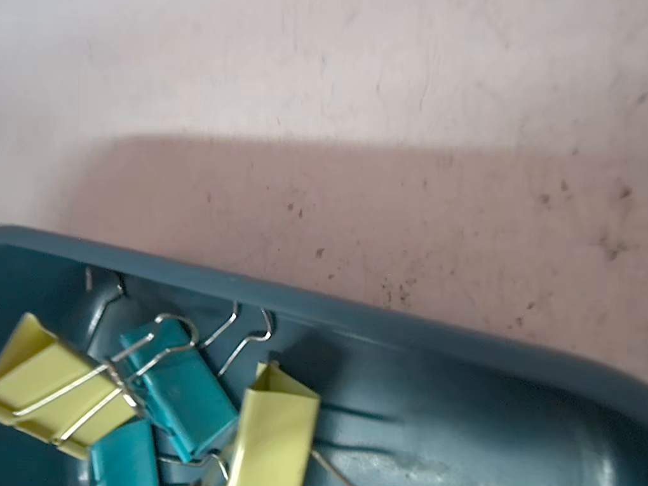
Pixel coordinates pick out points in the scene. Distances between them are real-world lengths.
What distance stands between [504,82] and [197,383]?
15.0cm

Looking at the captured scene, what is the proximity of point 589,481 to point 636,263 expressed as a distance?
64mm

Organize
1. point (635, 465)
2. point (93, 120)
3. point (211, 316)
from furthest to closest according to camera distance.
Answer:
point (93, 120) → point (211, 316) → point (635, 465)

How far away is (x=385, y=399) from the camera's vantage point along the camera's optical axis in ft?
0.503

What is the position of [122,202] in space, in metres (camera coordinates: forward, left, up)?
(0.197, 0.095, 0.017)

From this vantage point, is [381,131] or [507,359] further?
[381,131]

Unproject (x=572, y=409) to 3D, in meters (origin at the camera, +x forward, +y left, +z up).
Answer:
(0.132, -0.076, -0.048)

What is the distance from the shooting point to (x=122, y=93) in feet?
0.643

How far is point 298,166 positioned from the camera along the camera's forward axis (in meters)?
0.166

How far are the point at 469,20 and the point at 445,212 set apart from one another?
0.058m

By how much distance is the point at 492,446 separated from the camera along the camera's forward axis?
0.141m

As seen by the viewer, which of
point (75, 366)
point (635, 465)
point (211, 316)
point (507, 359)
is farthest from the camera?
point (211, 316)

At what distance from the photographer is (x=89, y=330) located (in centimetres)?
19.7

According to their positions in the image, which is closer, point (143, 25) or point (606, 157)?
point (606, 157)

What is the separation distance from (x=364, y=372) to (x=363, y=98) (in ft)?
0.305

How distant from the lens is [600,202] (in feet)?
0.440

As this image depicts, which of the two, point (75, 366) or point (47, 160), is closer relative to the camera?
point (75, 366)

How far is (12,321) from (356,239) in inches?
5.75

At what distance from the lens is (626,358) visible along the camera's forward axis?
5.17 inches

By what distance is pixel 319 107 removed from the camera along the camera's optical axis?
0.536 feet

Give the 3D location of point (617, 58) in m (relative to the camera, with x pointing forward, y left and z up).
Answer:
(0.133, -0.086, 0.050)

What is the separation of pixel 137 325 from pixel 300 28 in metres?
0.137

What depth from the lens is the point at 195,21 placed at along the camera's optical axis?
0.182 m
